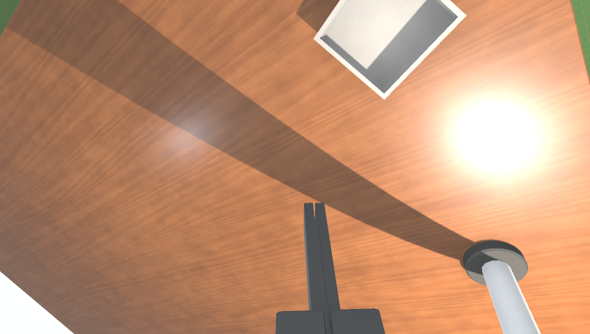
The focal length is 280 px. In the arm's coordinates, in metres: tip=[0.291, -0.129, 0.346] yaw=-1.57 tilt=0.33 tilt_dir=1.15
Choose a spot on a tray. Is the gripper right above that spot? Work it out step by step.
Tray: pixel (386, 37)
Spot straight below the gripper: (364, 73)
Gap right in the picture ≈ 0.024 m
Gap up in the picture ≈ 0.048 m
Picture right, in the arm's axes = (cos(yaw), sin(yaw)) = (cos(-1.57), sin(-1.57)) = (0.001, -1.000)
Picture up, in the arm's axes = (-sin(yaw), cos(yaw)) = (1.000, 0.001)
Move = gap right × picture right + gap up × picture up = 0.024 × (0.001, -1.000) + 0.048 × (1.000, 0.001) = (0.048, -0.024) m
Goal = tip + move = (0.291, -0.129) + (0.048, -0.024) = (0.339, -0.153) m
Length of the move = √(0.048² + (-0.024)²) = 0.054 m
Lined up (within 0.02 m)? 0.054 ≥ 0.02, so no
